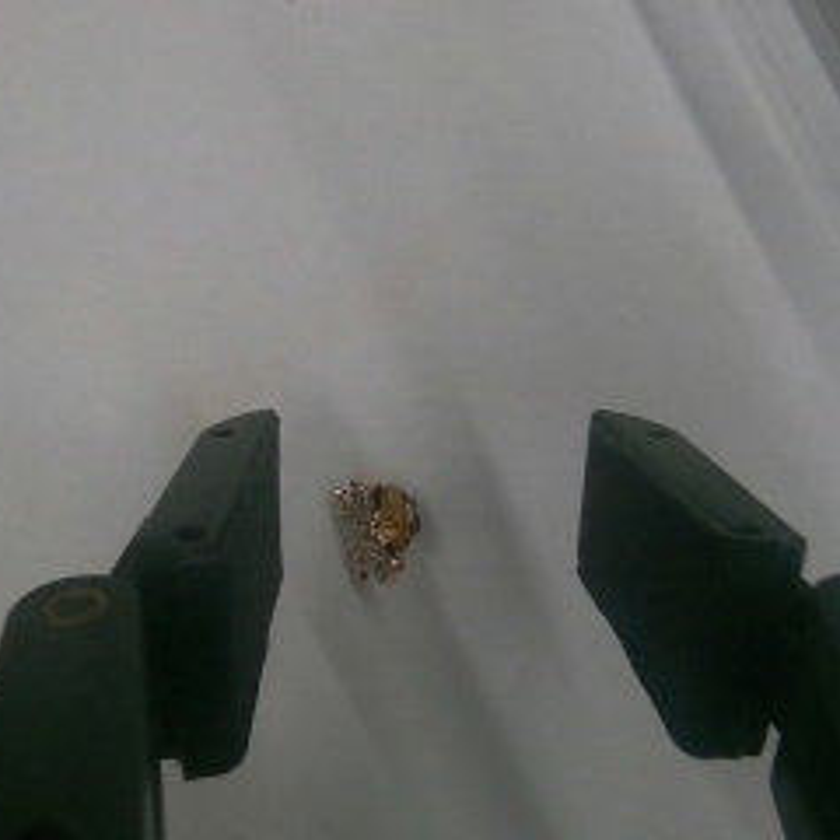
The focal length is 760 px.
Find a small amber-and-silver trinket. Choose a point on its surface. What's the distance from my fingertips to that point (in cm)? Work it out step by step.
Where the fingertips would meet: pixel (412, 464), depth ≈ 11.2 cm
Small amber-and-silver trinket: pixel (383, 526), depth ≈ 12.4 cm
Ahead = object depth - fingertip depth = 12.4 - 11.2 = 1.2 cm
Right of the fingertips ≈ -0.4 cm
Down from the fingertips ≈ 1.1 cm
Distance = sqrt(ahead^2 + right^2 + down^2) = sqrt(1.2^2 + (-0.4)^2 + 1.1^2) = 1.7 cm
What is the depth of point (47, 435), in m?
0.125
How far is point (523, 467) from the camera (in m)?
0.126
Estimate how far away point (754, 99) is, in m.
0.134
